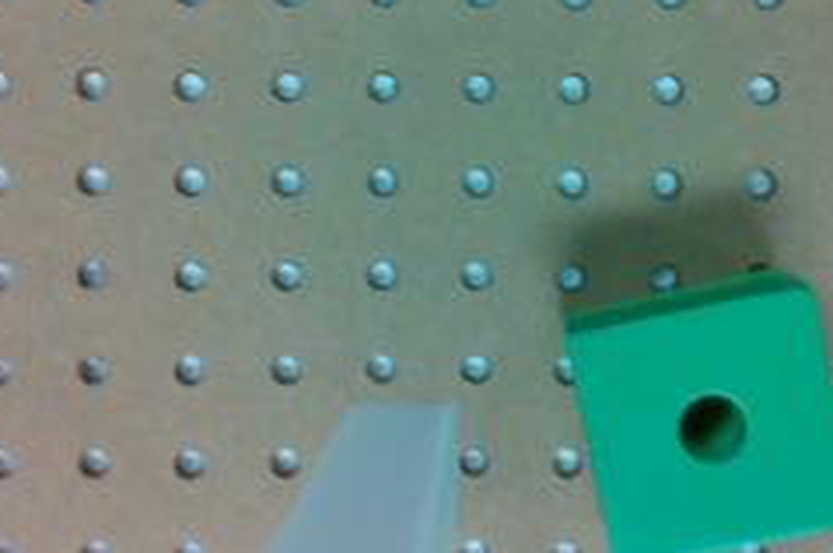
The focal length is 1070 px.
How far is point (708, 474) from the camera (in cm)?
25.9
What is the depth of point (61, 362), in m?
0.286
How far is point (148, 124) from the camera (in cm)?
28.4
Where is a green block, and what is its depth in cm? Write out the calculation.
Position in the image: (705, 383)
Edge pixels: (684, 292), (738, 545)
Span in pixels = √((738 - 684)² + (545 - 292)²) = 259 px
True span ≈ 6.1 cm
Depth = focal length · true span / span in pixels = 1070 · 6.1 / 259 = 25.2 cm
